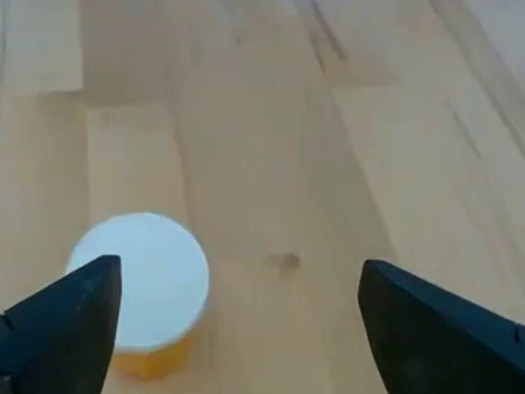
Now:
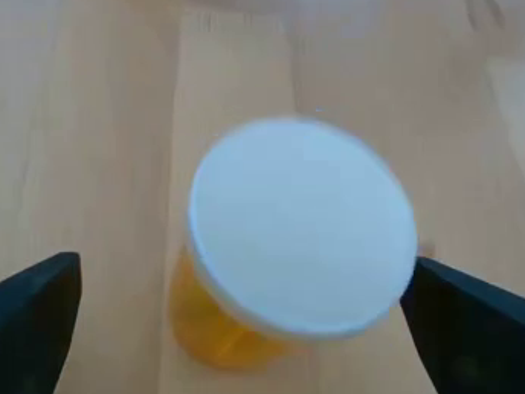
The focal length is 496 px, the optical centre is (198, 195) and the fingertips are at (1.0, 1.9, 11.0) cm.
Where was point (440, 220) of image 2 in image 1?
[300, 234]
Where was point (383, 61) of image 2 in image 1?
[249, 117]
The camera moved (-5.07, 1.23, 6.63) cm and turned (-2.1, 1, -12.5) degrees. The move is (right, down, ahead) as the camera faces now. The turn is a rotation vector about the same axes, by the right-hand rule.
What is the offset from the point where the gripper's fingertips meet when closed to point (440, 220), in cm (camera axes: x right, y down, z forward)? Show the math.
Match in image 1: (300, 234)
Lens distortion: small
With the camera's turn undone = (300, 234) rotated by (2.1, -1, 12.5) degrees = (282, 236)
Disparity in x = 282 − 440 = -158 px
Pixels from centre = 282 − 198 = 84 px
Depth = (focal length × move right − pixels from centre × move ahead) ÷ disparity = (496 × (-5.07) − 84 × 6.63) ÷ (-158) = (-2514.72 − 556.92) ÷ (-158) = -3071.64 ÷ (-158) = 19.4 cm
Right of the camera = (x − centre x) × depth ÷ focal length = (440 − 198) × 19.4 ÷ 496 = 9.5 cm
Down from the camera = (y − centre y) × depth ÷ focal length = (220 − 195) × 19.4 ÷ 496 = 1.0 cm
Offset = (right, down, depth) − fingertips = (9.5, 1.0, 19.4) − (1.0, 1.9, 11.0) = (8.5, -0.9, 8.4) cm
Would the fingertips close on that exact spot? no
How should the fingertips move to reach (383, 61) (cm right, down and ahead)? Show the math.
Match in image 1: (249, 117)
Lens distortion: small
With the camera's turn undone = (249, 117) rotated by (2.1, -1, 12.5) degrees = (258, 111)
Disparity in x = 258 − 383 = -125 px
Pixels from centre = 258 − 198 = 60 px
Depth = (focal length × move right − pixels from centre × move ahead) ÷ disparity = (496 × (-5.07) − 60 × 6.63) ÷ (-125) = (-2514.72 − 397.8) ÷ (-125) = -2912.52 ÷ (-125) = 23.3 cm
Right of the camera = (x − centre x) × depth ÷ focal length = (383 − 198) × 23.3 ÷ 496 = 8.7 cm
Down from the camera = (y − centre y) × depth ÷ focal length = (61 − 195) × 23.3 ÷ 496 = -6.3 cm
Offset = (right, down, depth) − fingertips = (8.7, -6.3, 23.3) − (1.0, 1.9, 11.0) = (7.7, -8.2, 12.3) cm
Would the fingertips close on that exact spot? no
